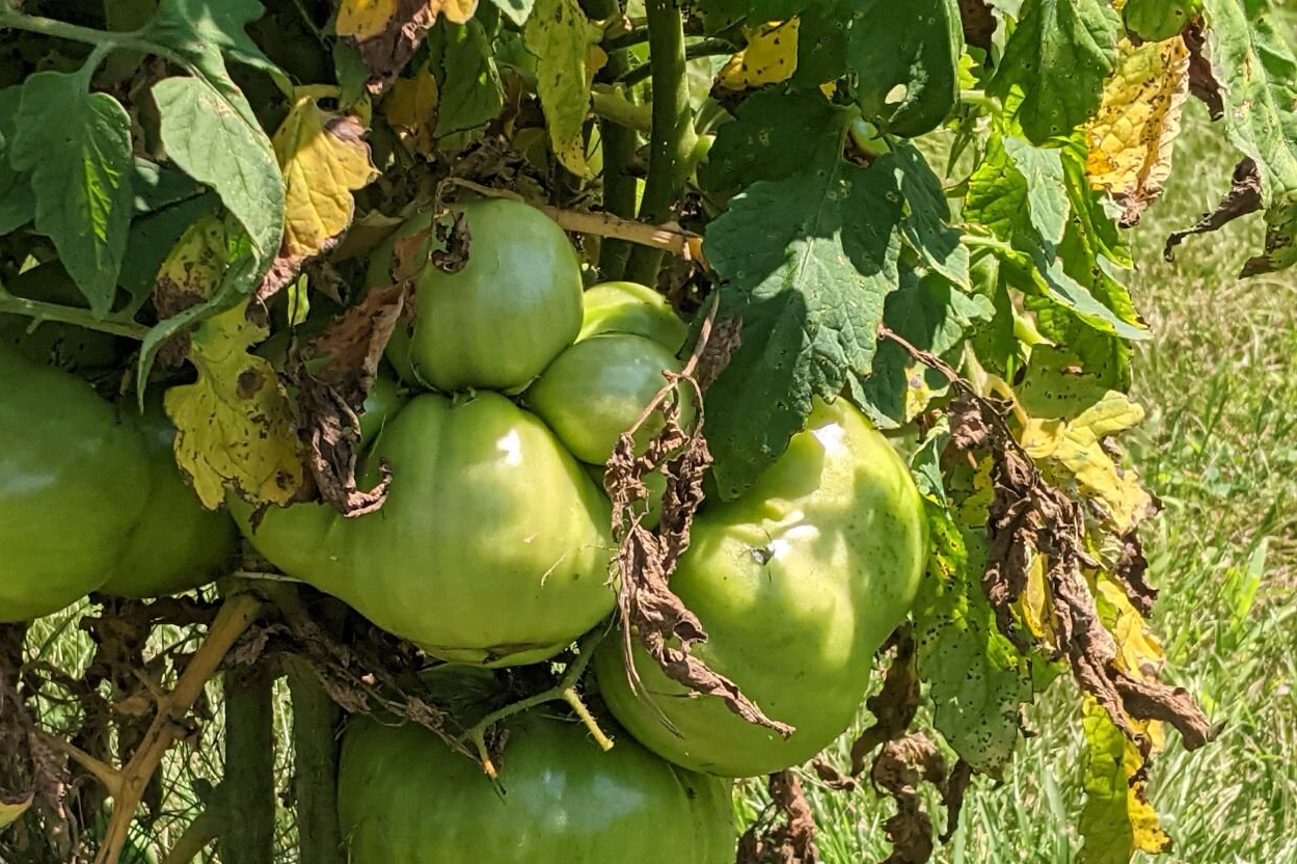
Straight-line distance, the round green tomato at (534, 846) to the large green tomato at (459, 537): 119 mm.
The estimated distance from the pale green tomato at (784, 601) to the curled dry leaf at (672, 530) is 57 mm.
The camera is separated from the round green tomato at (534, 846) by 756 mm.
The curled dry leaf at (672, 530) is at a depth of 676 mm.
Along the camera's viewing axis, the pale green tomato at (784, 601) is 720 mm out.
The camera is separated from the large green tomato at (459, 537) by 674 mm.
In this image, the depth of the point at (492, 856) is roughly 756 mm.
